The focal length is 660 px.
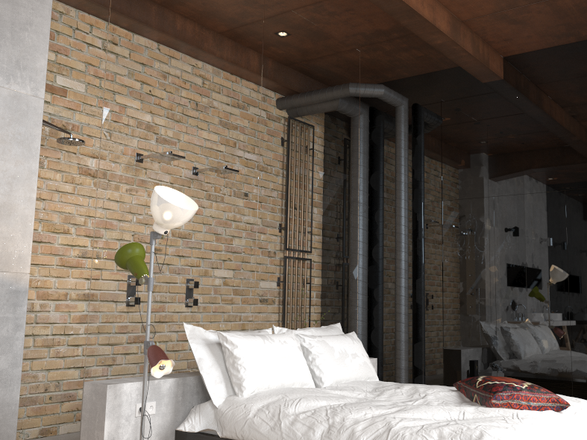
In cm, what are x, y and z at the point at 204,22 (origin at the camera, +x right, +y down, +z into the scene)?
(-62, -139, 465)

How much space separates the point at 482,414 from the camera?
3.46m

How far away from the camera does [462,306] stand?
20.7ft

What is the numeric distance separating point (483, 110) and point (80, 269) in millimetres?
4000

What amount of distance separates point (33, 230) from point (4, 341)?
929 mm

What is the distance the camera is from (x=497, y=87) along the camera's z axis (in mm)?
6342

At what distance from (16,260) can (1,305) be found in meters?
0.28

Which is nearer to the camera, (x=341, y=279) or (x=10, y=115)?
(x=10, y=115)

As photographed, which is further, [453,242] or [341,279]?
[453,242]

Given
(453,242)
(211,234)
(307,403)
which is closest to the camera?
(307,403)

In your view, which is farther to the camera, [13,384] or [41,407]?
[41,407]

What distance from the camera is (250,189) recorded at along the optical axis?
4930mm

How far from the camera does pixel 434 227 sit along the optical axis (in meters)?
6.58

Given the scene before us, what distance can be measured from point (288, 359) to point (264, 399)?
1.52 ft

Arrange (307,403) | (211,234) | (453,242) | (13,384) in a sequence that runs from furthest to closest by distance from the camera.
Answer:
(453,242)
(211,234)
(13,384)
(307,403)

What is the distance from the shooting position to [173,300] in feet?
14.0

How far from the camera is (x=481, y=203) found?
6.31 m

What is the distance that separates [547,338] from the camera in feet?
19.0

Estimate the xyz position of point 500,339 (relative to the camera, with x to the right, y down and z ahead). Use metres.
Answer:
(1.90, 1.10, 6.05)

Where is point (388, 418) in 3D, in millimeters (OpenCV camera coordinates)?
(471, 983, 3293)

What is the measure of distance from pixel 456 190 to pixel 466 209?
22 cm

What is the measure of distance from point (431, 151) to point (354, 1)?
6.54 ft

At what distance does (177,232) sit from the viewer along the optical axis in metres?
4.34
